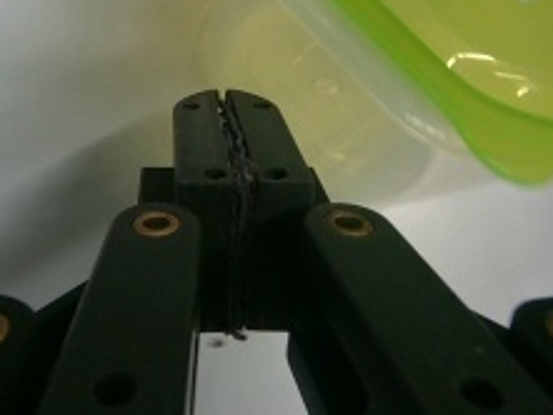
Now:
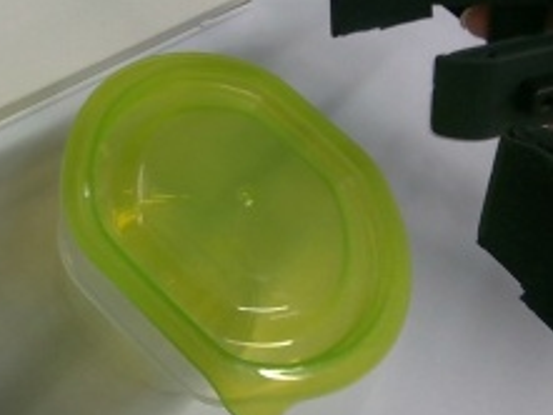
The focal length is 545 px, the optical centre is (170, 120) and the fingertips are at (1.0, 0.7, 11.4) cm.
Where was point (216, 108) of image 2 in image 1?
out of view
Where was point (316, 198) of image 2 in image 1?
out of view
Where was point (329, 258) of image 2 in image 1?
out of view
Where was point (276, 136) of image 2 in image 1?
out of view
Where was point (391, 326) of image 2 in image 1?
out of view
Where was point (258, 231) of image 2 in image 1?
out of view
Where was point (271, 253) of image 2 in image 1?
[514, 1]
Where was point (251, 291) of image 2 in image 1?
[491, 37]
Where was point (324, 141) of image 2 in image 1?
out of view
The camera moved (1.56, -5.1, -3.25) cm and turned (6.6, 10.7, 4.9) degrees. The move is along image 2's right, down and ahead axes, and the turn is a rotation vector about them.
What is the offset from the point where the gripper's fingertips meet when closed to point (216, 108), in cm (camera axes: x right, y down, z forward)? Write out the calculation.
Match in image 1: out of view, so can't triangulate
Depth by eye: about 17.5 cm
Right of the camera = (x - centre x) * depth / focal length = (216 - 170) * 17.5 / 545 = 1.5 cm
Down from the camera = (y - centre y) * depth / focal length = (108 - 120) * 17.5 / 545 = -0.4 cm
Offset = (right, down, depth) - fingertips = (1.5, -0.4, 17.5) - (1.0, 0.7, 11.4) = (0.5, -1.1, 6.1) cm
Between the fingers? no
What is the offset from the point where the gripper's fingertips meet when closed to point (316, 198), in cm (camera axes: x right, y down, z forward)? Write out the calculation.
Match in image 1: out of view, so can't triangulate
Depth by eye: about 16.7 cm
Right of the camera = (x - centre x) * depth / focal length = (316 - 170) * 16.7 / 545 = 4.5 cm
Down from the camera = (y - centre y) * depth / focal length = (198 - 120) * 16.7 / 545 = 2.4 cm
Offset = (right, down, depth) - fingertips = (4.5, 2.4, 16.7) - (1.0, 0.7, 11.4) = (3.5, 1.7, 5.3) cm
Between the fingers? no
